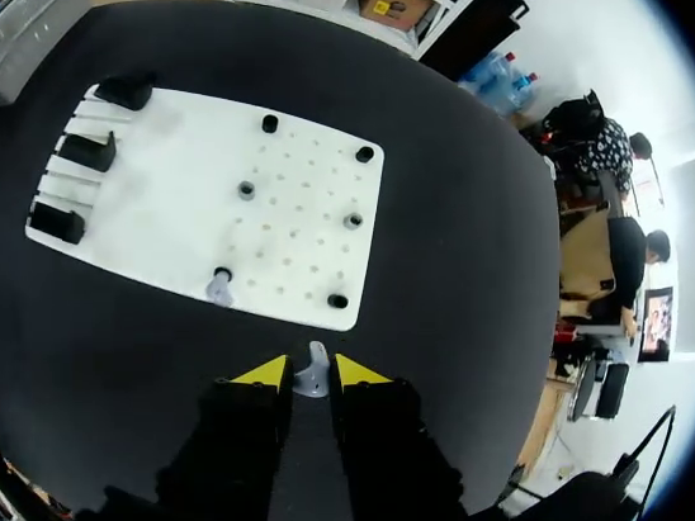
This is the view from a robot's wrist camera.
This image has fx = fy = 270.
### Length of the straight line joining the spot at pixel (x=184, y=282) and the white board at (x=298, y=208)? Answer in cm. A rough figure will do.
~10 cm

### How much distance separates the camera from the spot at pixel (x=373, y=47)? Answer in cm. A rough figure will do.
~25 cm

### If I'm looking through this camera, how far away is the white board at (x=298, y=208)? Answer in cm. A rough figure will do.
~19 cm

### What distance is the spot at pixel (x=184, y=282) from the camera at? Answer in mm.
~156 mm

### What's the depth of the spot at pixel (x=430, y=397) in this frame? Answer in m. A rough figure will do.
~0.22 m

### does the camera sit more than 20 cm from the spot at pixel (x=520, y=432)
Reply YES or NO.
YES

